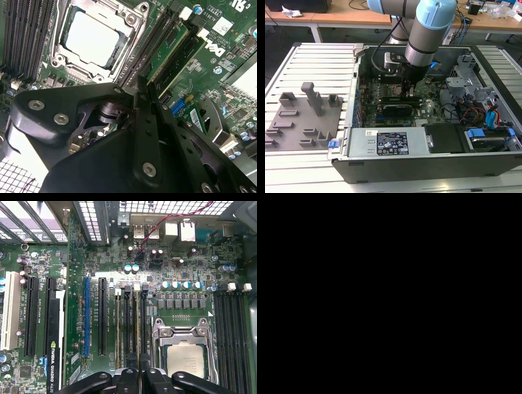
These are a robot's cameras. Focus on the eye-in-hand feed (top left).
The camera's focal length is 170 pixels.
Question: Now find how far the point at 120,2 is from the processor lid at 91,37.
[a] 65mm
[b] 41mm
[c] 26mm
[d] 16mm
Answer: [b]

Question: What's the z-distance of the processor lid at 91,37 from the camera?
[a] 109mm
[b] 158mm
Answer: [b]

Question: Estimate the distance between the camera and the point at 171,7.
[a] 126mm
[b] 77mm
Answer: [a]

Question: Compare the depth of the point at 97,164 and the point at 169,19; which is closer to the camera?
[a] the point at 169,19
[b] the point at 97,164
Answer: [b]

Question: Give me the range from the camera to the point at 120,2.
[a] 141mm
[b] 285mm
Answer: [a]

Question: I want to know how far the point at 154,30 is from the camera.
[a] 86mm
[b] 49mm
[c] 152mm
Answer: [c]

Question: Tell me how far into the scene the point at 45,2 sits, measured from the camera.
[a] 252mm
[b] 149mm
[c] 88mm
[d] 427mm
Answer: [b]

